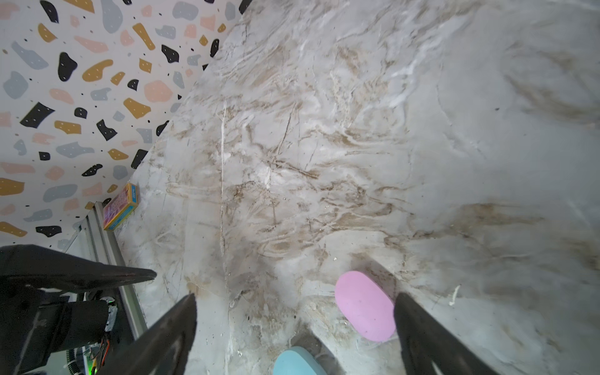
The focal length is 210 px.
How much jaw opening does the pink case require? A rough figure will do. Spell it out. Four centimetres.
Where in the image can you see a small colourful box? [120, 206]
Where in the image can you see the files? No files visible.
